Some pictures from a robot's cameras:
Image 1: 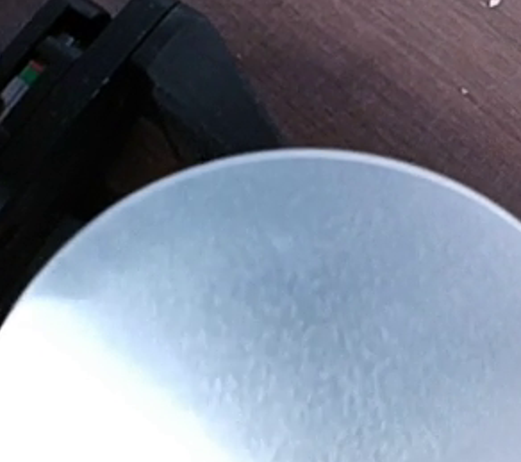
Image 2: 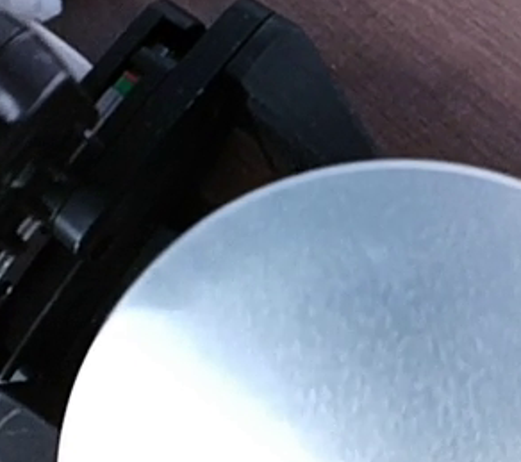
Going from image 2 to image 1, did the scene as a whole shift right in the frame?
no
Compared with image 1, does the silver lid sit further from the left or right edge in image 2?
left
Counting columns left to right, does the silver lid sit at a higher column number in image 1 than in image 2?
no
